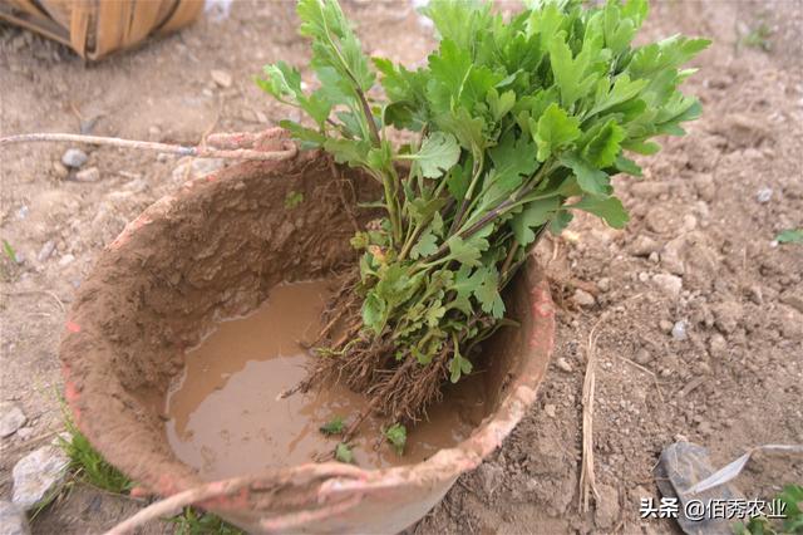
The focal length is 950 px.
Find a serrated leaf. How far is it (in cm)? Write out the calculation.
Location: (604, 210)
Edges: (567, 205), (629, 217)
Size in the image = √((629 − 567)² + (217 − 205)²) = 63 px
True size ≈ 3.5 cm
Distance = focal length × true size ÷ size in the image = 950 × 3.5 ÷ 63 = 52.8 cm
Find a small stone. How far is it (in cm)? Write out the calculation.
Location: (38, 475)
Edges: (15, 504), (60, 448)
Size in the image = √((60 − 15)² + (504 − 448)²) = 72 px
True size ≈ 4.4 cm
Distance = focal length × true size ÷ size in the image = 950 × 4.4 ÷ 72 = 58.1 cm
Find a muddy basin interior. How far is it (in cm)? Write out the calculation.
Location: (215, 285)
Edges: (64, 361), (531, 274)
Size in the image = √((531 − 64)² + (361 − 274)²) = 475 px
True size ≈ 30.0 cm
Distance = focal length × true size ÷ size in the image = 950 × 30.0 ÷ 475 = 60.0 cm
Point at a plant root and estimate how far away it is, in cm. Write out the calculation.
Location: (372, 363)
Edges: (323, 317), (424, 411)
Size in the image = √((424 − 323)² + (411 − 317)²) = 138 px
True size ≈ 8.7 cm
Distance = focal length × true size ÷ size in the image = 950 × 8.7 ÷ 138 = 59.9 cm
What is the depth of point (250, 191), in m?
0.617
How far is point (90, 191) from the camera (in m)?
0.743
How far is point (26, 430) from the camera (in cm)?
61.5
